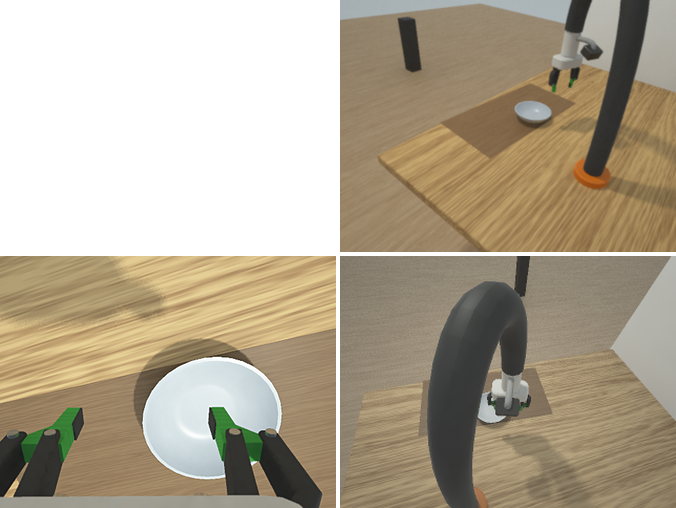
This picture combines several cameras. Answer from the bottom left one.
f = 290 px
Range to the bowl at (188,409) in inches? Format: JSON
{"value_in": 11.0}

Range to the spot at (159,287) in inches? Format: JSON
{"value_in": 9.5}

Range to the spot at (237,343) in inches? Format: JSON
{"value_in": 10.2}

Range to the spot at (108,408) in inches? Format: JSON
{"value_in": 11.0}

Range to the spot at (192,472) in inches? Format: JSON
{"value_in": 10.9}

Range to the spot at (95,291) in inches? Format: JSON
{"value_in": 9.5}

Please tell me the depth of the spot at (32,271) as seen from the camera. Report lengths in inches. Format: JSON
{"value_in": 9.2}

